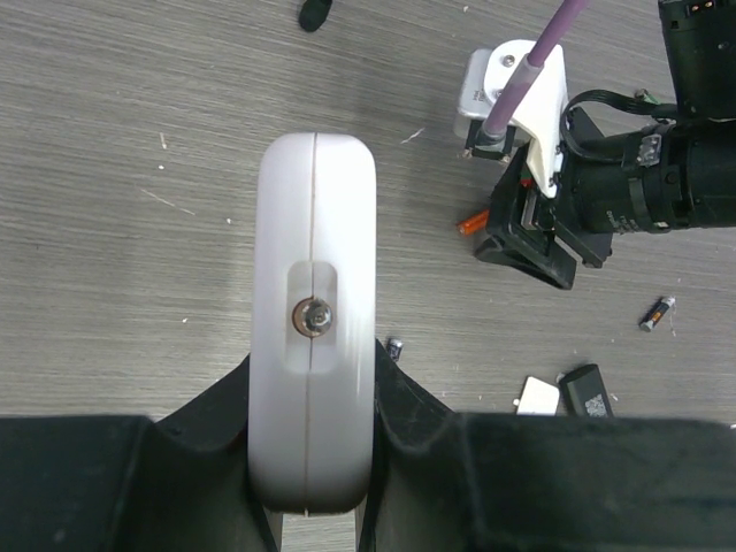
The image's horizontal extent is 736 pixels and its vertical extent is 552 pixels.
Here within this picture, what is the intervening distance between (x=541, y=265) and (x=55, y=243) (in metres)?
0.30

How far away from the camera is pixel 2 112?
0.28 m

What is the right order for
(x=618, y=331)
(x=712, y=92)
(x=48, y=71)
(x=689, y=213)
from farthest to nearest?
(x=618, y=331), (x=48, y=71), (x=689, y=213), (x=712, y=92)

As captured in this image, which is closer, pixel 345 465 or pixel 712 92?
pixel 345 465

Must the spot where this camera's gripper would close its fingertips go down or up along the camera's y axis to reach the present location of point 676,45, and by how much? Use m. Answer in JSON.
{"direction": "up", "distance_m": 0.119}

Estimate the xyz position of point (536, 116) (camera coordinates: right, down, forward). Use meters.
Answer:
(0.083, -0.079, 0.255)

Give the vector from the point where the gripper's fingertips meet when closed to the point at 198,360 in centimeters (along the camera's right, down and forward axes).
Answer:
(-9.7, 3.7, 17.3)

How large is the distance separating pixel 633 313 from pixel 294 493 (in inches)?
18.77

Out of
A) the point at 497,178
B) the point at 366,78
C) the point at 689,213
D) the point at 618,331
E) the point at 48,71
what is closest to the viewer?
the point at 689,213

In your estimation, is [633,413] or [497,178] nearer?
[497,178]

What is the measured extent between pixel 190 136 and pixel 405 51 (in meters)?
0.18

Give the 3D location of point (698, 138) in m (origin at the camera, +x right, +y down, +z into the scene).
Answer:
(0.159, -0.066, 0.251)

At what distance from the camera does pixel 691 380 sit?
19.88 inches

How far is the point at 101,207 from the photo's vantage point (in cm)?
30.1

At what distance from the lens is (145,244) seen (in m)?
0.31

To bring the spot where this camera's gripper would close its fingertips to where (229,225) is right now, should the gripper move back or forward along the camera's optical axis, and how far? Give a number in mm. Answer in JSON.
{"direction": "forward", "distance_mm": 184}

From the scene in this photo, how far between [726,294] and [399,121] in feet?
1.28

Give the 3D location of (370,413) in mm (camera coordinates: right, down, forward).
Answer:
(0, 22, 79)

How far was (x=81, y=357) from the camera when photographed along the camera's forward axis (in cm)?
29.2

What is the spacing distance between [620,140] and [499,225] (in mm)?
78

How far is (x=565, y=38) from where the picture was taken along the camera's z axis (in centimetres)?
46.1

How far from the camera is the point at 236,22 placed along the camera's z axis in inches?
13.41

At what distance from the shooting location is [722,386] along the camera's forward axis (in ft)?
1.71

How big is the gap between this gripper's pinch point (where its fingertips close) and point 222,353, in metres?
0.20

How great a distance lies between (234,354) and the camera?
0.33 meters

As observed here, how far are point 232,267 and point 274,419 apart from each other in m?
0.27

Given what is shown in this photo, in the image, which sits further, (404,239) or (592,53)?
(592,53)
